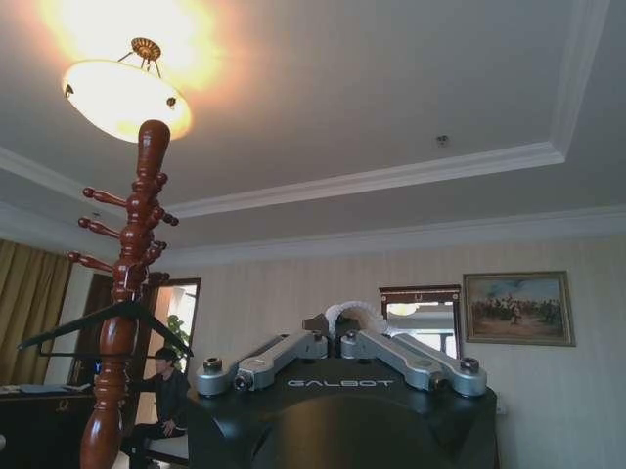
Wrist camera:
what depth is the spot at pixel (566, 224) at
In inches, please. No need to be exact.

About 129 in from the camera.

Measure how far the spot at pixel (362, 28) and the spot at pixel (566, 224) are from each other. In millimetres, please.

roughly 2647 mm

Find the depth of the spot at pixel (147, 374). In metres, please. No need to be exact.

That's 4.98 m.

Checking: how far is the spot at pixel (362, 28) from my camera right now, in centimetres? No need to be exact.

Close to 177 cm.

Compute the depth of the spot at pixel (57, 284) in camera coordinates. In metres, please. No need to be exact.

Depth: 4.91 m.

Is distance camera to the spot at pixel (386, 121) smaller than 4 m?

yes

